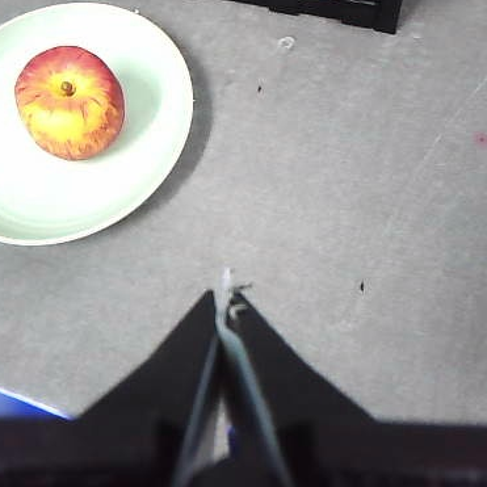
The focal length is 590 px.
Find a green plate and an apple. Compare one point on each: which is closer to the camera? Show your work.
Green plate: pixel (8, 190), depth ≈ 43.2 cm
Apple: pixel (70, 96), depth ≈ 38.4 cm
Comparison: 38.4 < 43.2
Closer: apple
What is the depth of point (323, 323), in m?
0.368
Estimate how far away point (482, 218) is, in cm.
38.1
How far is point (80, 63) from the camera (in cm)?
39.0
